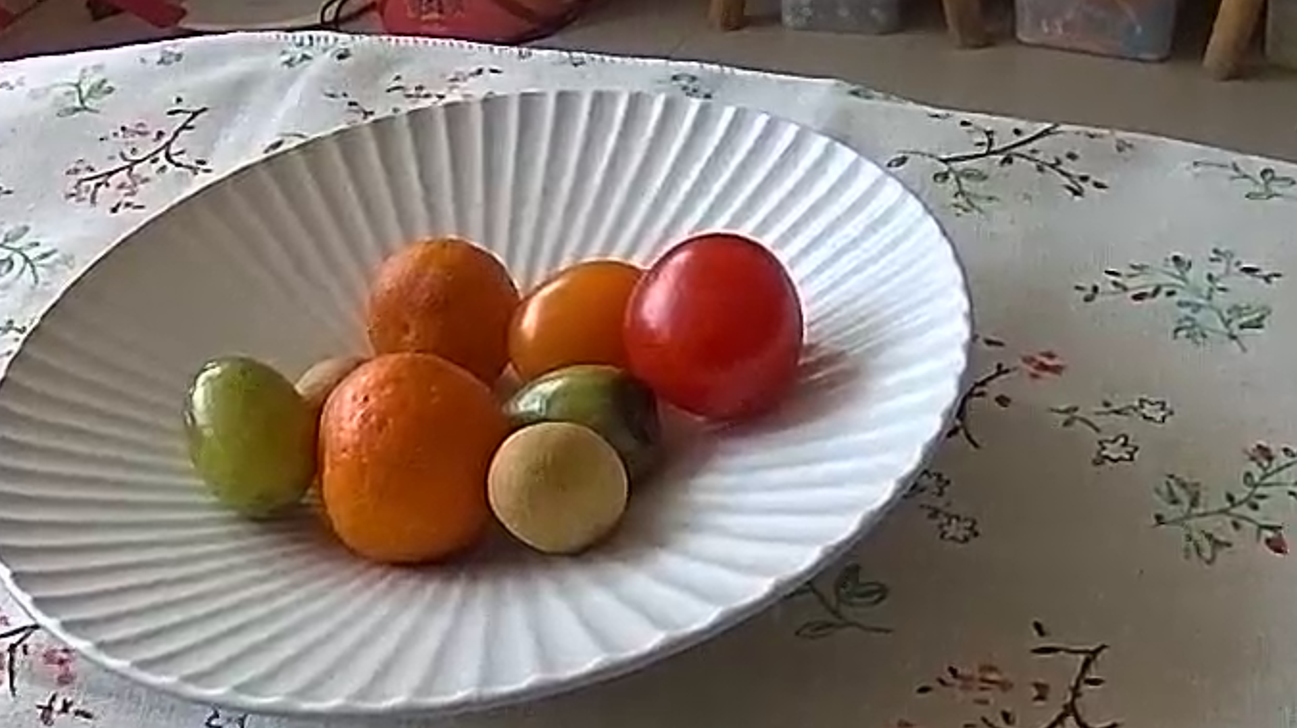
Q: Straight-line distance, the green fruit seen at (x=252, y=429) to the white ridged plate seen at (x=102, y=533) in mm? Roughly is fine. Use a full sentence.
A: The green fruit seen at (x=252, y=429) and the white ridged plate seen at (x=102, y=533) are 37 millimetres apart.
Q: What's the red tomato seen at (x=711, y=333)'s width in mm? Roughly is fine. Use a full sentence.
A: The breadth of the red tomato seen at (x=711, y=333) is about 36 millimetres.
